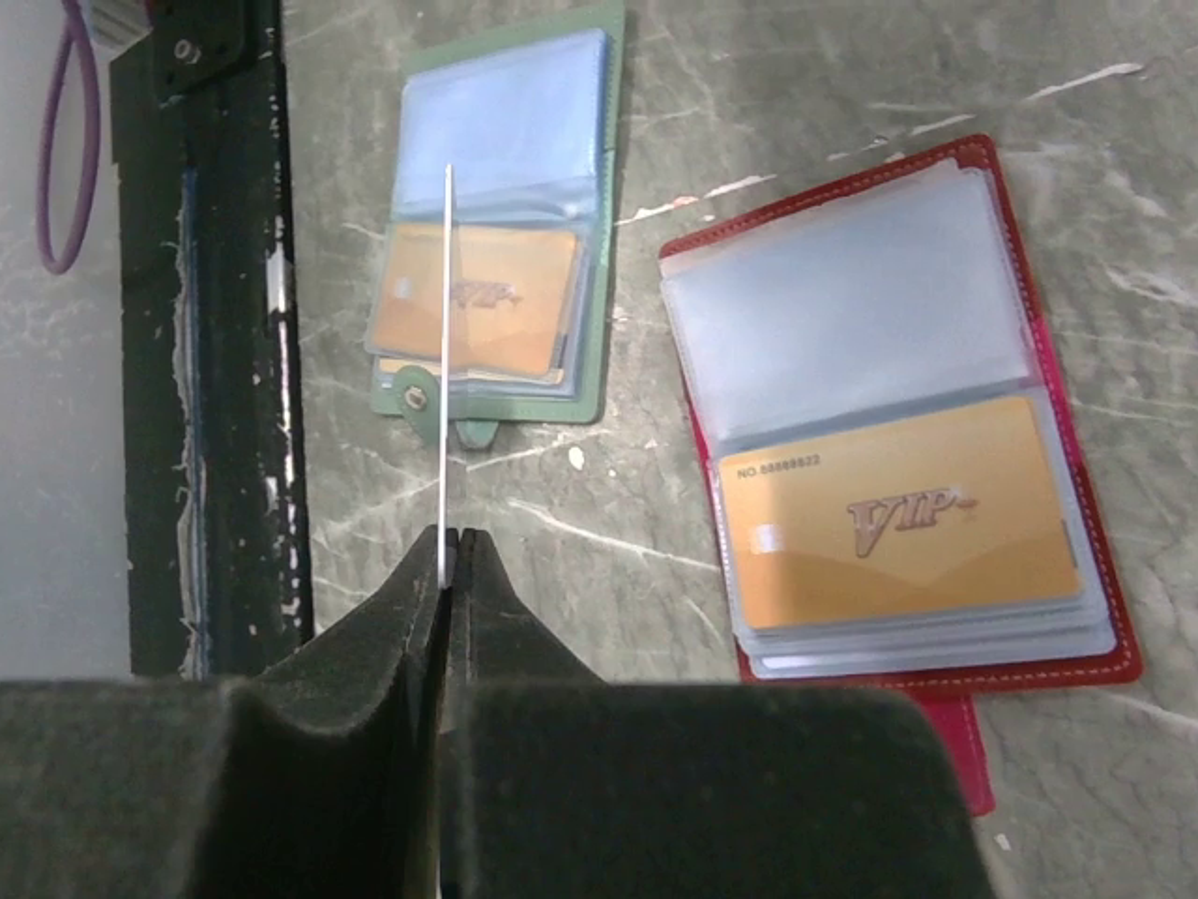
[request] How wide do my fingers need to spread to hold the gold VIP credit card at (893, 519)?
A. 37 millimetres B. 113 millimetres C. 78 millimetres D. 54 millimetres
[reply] D.
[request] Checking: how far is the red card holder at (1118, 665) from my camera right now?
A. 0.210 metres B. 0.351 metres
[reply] A.
